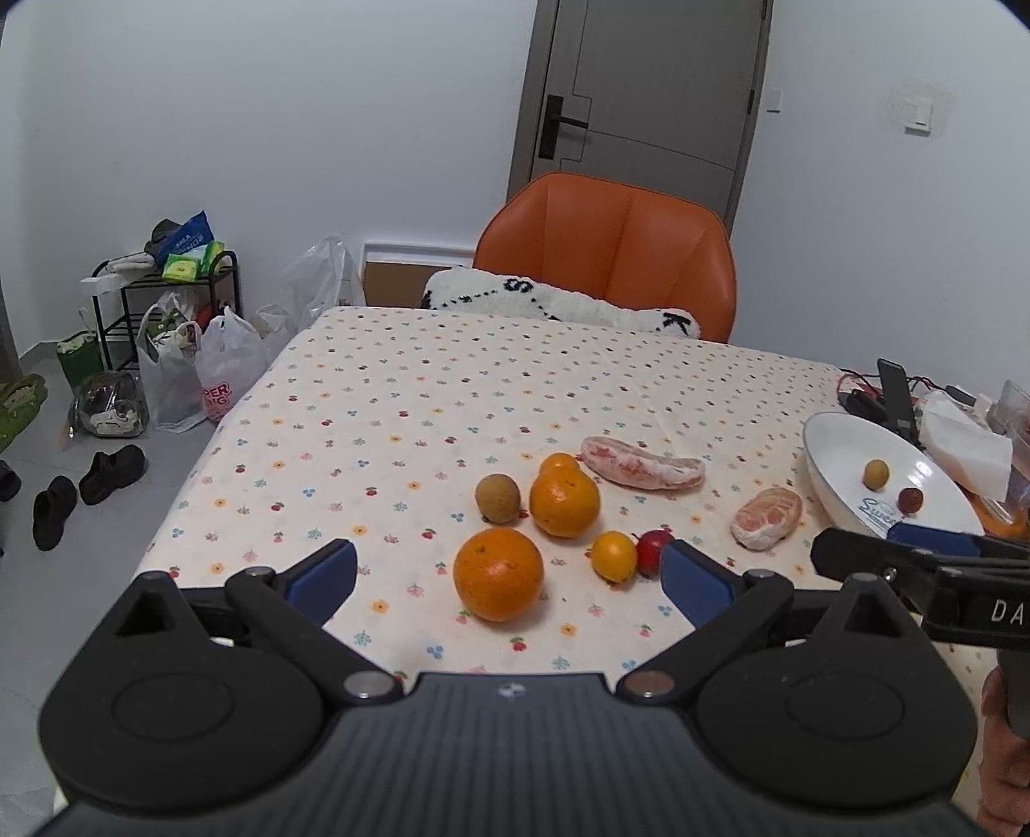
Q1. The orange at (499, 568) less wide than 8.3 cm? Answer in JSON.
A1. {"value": true}

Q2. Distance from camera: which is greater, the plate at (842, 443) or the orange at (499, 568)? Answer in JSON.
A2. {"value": "plate"}

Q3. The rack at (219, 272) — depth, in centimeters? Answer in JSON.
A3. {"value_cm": 143.4}

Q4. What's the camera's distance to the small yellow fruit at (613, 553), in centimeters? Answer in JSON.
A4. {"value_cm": 23.8}

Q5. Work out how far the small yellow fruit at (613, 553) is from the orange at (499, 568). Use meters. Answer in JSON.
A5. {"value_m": 0.068}

